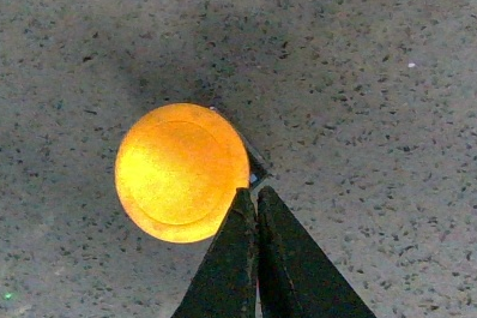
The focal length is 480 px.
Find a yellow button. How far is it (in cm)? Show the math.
Pixel: (181, 160)
Edges: (141, 228), (217, 114)
Apparent size = √((217 − 141)² + (228 − 114)²) = 137 px
Actual size ≈ 3.7 cm
Distance from the camera = focal length × actual size / apparent size = 480 × 3.7 / 137 = 13.0 cm
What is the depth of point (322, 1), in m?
0.204
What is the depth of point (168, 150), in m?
0.130
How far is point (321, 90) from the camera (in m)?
0.200
